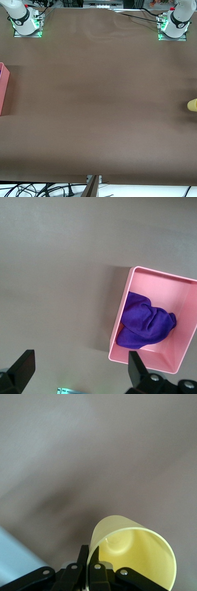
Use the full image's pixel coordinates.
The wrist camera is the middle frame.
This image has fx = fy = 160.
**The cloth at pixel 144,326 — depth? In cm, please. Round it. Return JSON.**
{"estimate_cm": 57}

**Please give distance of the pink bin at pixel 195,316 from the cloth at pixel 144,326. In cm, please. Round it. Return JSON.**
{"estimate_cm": 16}

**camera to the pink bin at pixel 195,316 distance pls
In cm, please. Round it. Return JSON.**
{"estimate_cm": 51}

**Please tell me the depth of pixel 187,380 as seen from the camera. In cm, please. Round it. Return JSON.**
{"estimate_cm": 10}

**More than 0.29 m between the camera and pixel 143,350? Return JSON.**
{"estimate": true}

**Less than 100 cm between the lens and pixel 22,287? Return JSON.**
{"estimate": true}

